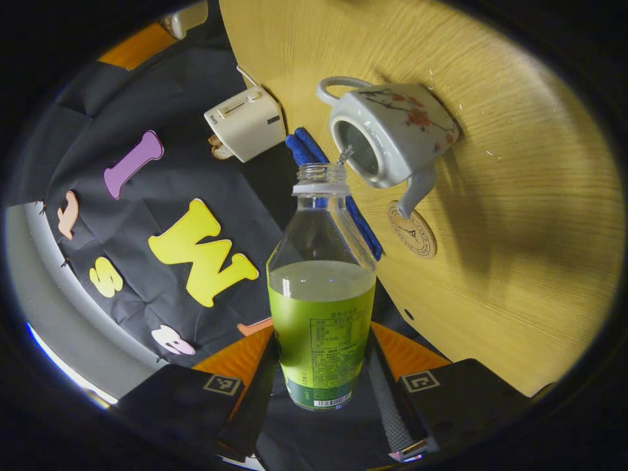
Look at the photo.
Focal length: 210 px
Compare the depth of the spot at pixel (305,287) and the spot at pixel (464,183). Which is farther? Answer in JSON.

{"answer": "spot at pixel (464,183)"}

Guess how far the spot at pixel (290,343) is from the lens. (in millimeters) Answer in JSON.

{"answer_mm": 95}

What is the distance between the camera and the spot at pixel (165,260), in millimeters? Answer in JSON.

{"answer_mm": 583}

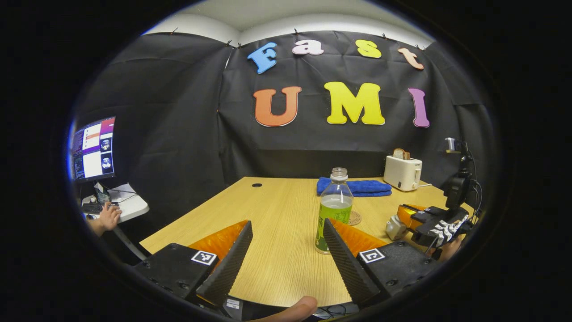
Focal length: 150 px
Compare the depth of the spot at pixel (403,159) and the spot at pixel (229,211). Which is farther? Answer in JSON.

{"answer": "spot at pixel (403,159)"}

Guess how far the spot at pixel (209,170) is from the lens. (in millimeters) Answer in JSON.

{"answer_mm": 768}

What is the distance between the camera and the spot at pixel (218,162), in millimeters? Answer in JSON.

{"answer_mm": 824}

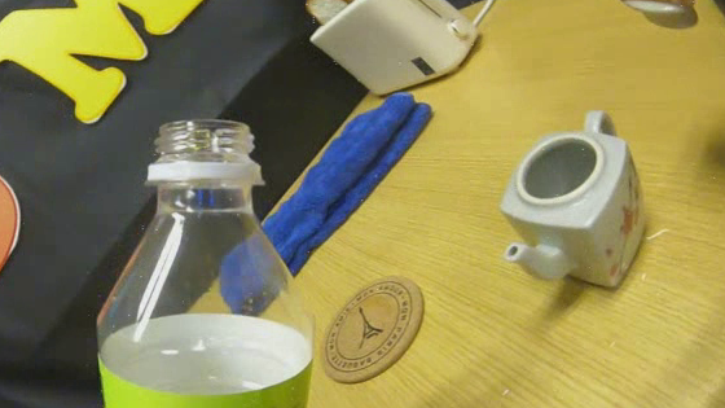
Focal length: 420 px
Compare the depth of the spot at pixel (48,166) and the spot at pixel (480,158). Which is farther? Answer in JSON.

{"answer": "spot at pixel (48,166)"}

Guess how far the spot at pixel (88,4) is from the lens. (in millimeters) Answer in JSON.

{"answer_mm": 489}

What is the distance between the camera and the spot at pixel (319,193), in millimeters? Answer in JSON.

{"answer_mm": 463}

